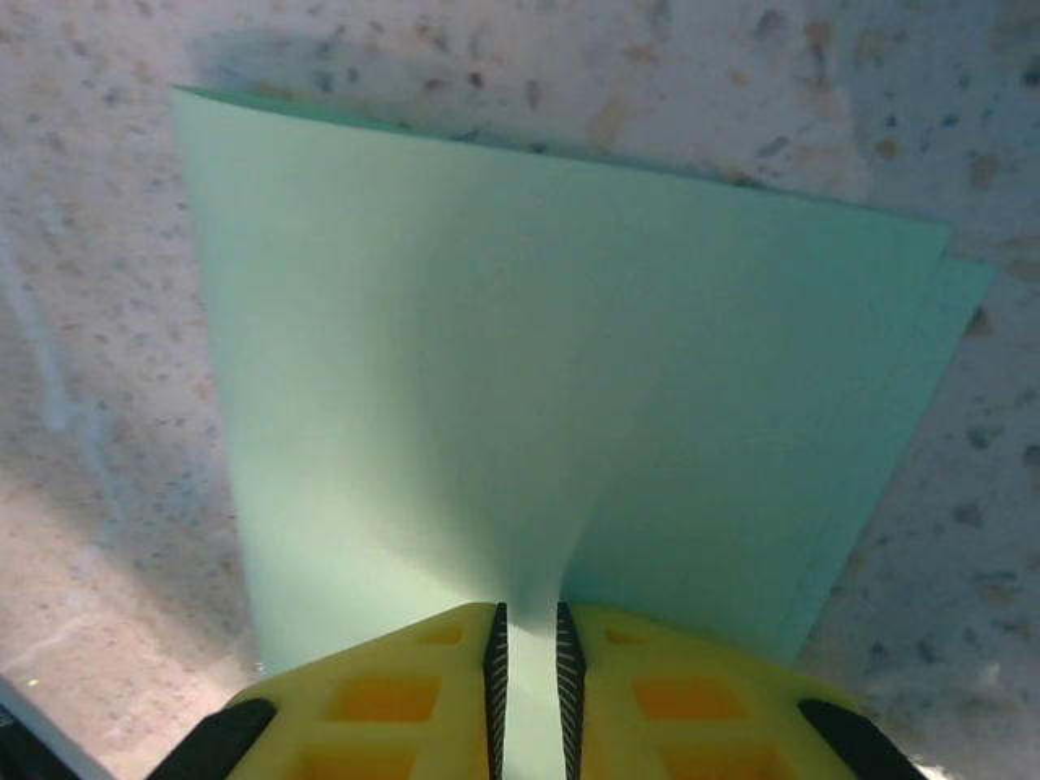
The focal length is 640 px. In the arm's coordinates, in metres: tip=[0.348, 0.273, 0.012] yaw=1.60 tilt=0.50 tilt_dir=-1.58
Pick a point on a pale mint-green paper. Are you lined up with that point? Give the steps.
Pale mint-green paper: at (507, 369)
Spot straight below the gripper: (540, 621)
Error right in the image ~ -0.004 m
Error up in the image ~ 0.040 m
Image right, in the arm's axes = (cos(yaw), sin(yaw)) = (cos(1.60), sin(1.60)) = (-0.029, 1.000)
Image up, in the arm's axes = (-sin(yaw), cos(yaw)) = (-1.000, -0.029)
Move = error right * image right + error up * image up = -0.004 * (-0.029, 1.000) + 0.040 * (-1.000, -0.029) = (-0.040, -0.005) m
Target = tip + move = (0.348, 0.273) + (-0.040, -0.005) = (0.308, 0.268) m
Distance to move = sqrt((-0.040)**2 + (-0.005)**2) = 0.040 m
Lined up (within 0.02 m)? 0.040 >= 0.02, so no
